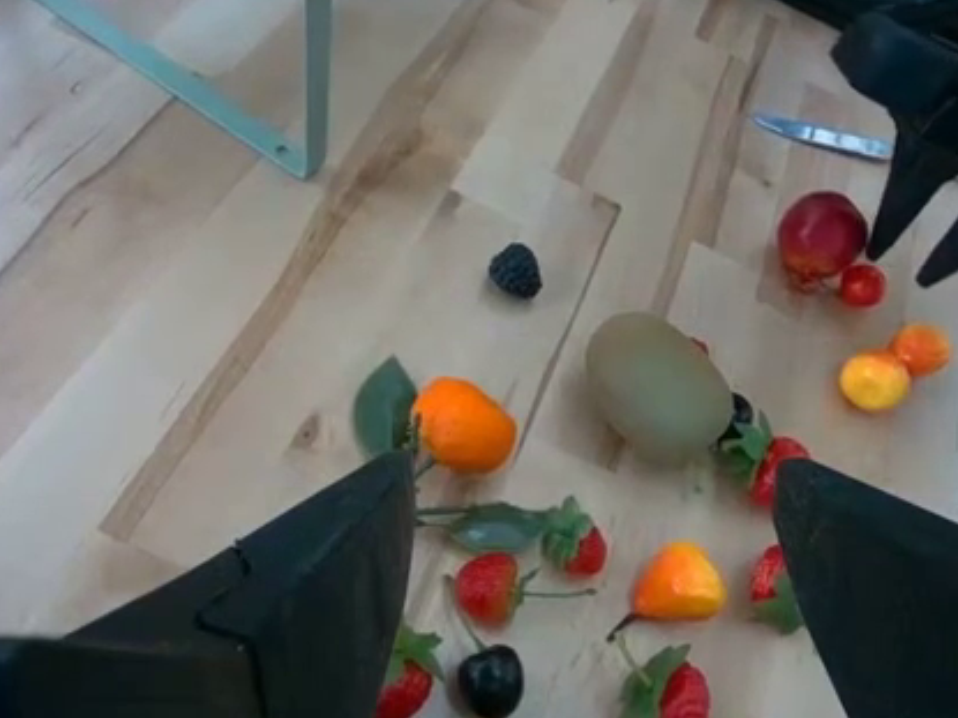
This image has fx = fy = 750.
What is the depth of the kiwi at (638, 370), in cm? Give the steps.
True size ~ 7.1 cm
Edge pixels: (598, 330), (712, 444)
Size in pixels = sqrt((712 - 598)**2 + (444 - 330)**2) = 161 px
Depth = focal length * true size / size in pixels = 750 * 7.1 / 161 = 33.1 cm
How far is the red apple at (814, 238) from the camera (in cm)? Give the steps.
True size ~ 4.8 cm
Edge pixels: (780, 261), (857, 210)
Size in pixels = sqrt((857 - 780)**2 + (261 - 210)**2) = 92 px
Depth = focal length * true size / size in pixels = 750 * 4.8 / 92 = 39.1 cm
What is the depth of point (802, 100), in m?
0.517
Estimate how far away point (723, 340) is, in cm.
39.0
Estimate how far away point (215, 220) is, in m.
0.345
